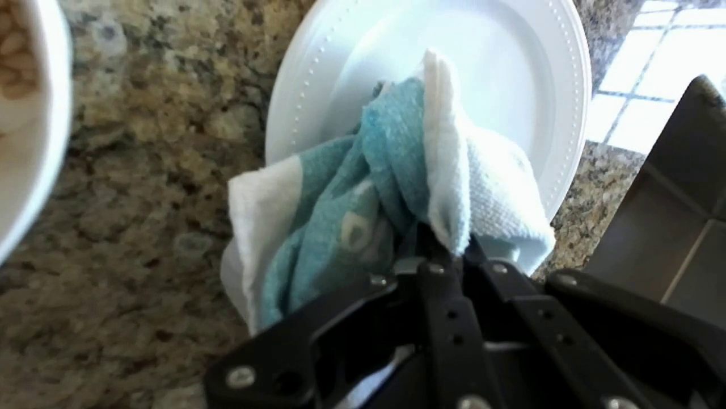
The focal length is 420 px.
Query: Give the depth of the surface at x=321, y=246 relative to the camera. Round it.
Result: Estimated at 14 cm.
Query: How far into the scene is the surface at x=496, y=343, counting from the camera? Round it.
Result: Approximately 10 cm.
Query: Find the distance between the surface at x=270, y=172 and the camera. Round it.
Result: Its depth is about 15 cm.
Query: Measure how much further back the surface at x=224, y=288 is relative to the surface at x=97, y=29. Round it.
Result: The surface at x=224, y=288 sits 5 cm further back.
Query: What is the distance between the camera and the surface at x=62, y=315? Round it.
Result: I'd say 16 cm.
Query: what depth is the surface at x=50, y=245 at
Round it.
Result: The camera is 15 cm from the surface at x=50, y=245.
